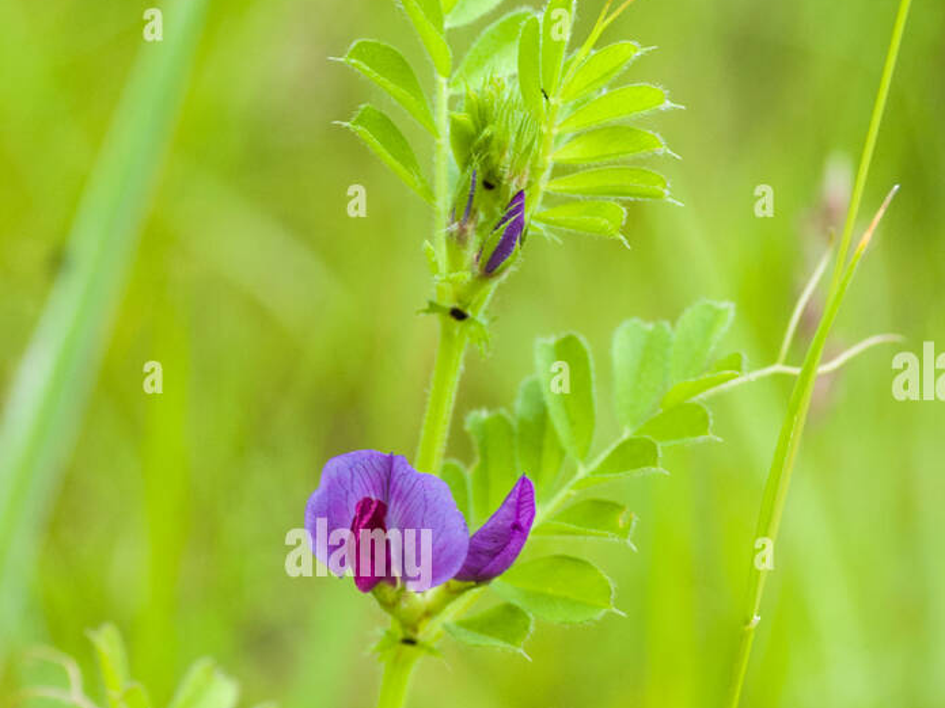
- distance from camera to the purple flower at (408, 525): 8 inches
